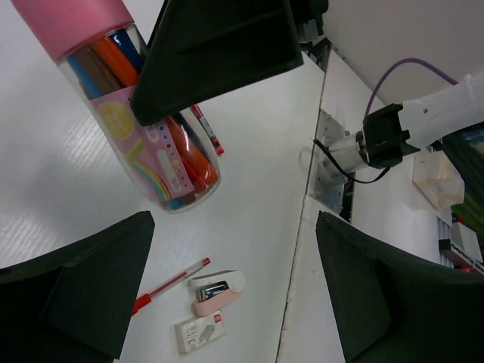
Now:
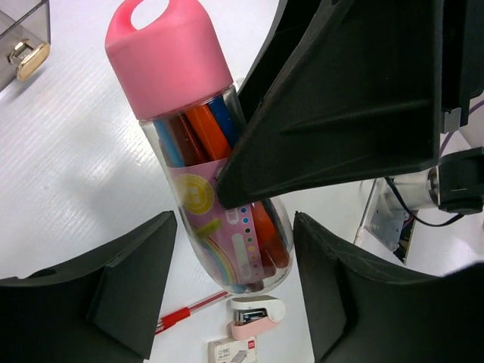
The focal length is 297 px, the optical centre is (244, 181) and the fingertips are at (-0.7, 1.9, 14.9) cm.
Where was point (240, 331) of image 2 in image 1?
[204, 307]
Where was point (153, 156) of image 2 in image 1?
[88, 150]
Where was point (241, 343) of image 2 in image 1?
[207, 319]
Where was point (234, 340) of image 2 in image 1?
[200, 317]
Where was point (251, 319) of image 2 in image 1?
[213, 294]
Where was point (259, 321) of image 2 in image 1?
[222, 294]
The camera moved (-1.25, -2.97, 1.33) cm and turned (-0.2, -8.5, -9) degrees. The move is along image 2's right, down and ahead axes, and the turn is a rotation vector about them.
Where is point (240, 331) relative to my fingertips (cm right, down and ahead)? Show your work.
Match in image 1: (204, 307)
Lens distortion: small
With the camera's turn undone = (204, 307) rotated by (0.2, 8.5, 9) degrees = (229, 300)
Parallax in y = 300 - 331 = -31 px
Pixels from centre = 300 - 181 = 119 px
Depth = (focal length * move down - pixels from centre * move ahead) / parallax = (297 * (-2.97) - 119 * 1.33) / (-31) = (-882.09 - 158.27) / (-31) = -1040.36 / (-31) = 33.6 cm
Right of the camera ~ -0.6 cm
Down from the camera ~ 17.1 cm
From the fingertips = (right, down, depth) - fingertips = (-0.6, 17.1, 33.6) - (-0.7, 1.9, 14.9) = (0.1, 15.2, 18.7) cm
If I closed now, would that point be between the fingertips? no
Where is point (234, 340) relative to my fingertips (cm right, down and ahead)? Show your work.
Match in image 1: (200, 317)
Lens distortion: small
With the camera's turn undone = (200, 317) rotated by (0.2, 8.5, 9) degrees = (224, 309)
Parallax in y = 309 - 340 = -31 px
Pixels from centre = 309 - 181 = 128 px
Depth = (focal length * move down - pixels from centre * move ahead) / parallax = (297 * (-2.97) - 128 * 1.33) / (-31) = (-882.09 - 170.24) / (-31) = -1052.33 / (-31) = 33.9 cm
Right of the camera ~ -1.2 cm
Down from the camera ~ 18.3 cm
From the fingertips = (right, down, depth) - fingertips = (-1.2, 18.3, 33.9) - (-0.7, 1.9, 14.9) = (-0.5, 16.4, 19.0) cm
If I closed now, would that point be between the fingertips? no
